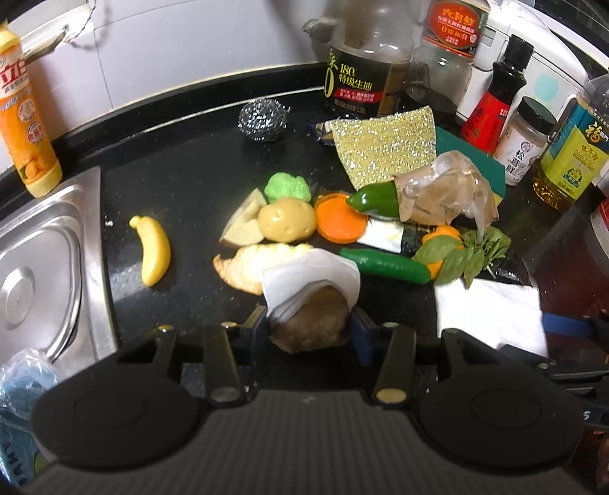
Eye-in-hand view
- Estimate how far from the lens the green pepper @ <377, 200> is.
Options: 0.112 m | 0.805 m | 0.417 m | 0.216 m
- 0.216 m
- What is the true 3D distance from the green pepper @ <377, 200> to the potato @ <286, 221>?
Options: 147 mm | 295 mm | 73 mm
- 73 mm
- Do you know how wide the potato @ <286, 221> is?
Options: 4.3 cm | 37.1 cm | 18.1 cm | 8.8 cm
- 4.3 cm
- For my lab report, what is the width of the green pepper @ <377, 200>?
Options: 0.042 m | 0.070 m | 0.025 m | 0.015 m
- 0.025 m
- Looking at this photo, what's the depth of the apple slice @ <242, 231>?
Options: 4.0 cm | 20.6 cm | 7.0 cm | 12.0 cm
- 20.6 cm
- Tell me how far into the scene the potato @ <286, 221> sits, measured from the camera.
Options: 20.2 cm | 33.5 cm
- 20.2 cm
